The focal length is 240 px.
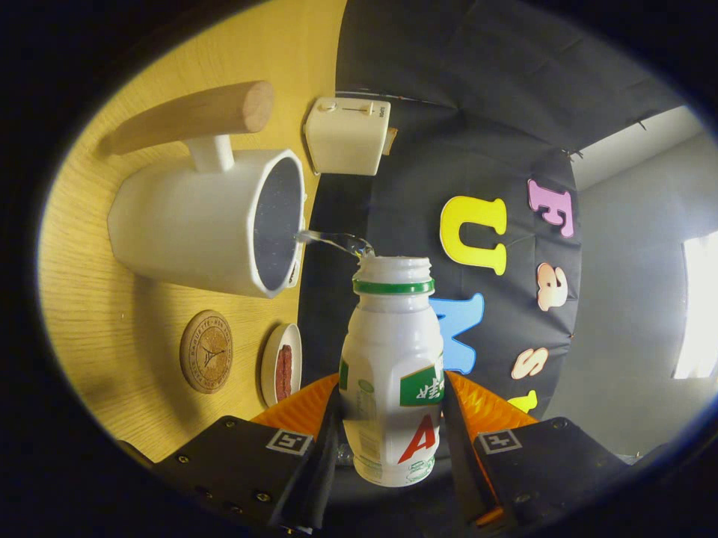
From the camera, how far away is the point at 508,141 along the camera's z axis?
1.057 m

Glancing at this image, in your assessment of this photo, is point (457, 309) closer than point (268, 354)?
No

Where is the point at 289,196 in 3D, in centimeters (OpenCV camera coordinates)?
(-4.5, -5.2, 14.7)

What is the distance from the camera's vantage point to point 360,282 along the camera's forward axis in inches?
4.33

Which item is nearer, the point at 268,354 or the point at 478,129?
the point at 268,354

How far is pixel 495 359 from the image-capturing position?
841 millimetres

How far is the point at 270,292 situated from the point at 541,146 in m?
1.826

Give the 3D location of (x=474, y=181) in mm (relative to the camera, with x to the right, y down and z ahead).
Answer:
(518, -476, 984)

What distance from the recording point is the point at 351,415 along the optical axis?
0.352 ft

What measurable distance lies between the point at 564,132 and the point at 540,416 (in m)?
2.058

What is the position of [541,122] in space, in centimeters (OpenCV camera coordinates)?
(104.5, -107.4, 90.6)

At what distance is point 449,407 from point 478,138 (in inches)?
55.74

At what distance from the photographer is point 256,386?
318 millimetres

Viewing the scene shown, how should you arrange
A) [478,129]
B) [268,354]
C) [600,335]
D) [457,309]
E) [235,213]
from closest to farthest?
[235,213], [268,354], [457,309], [478,129], [600,335]

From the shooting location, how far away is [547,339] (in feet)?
2.890

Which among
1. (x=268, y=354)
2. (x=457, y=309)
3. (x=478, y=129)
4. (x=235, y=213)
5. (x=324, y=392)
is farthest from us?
(x=478, y=129)

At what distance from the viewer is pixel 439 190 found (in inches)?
37.41

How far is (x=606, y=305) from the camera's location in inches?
51.61

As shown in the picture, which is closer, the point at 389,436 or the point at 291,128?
the point at 389,436

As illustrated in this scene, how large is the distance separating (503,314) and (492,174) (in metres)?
0.784

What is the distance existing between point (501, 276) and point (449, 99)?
1.113 meters

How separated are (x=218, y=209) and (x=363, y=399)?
0.366 ft

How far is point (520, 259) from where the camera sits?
936 mm
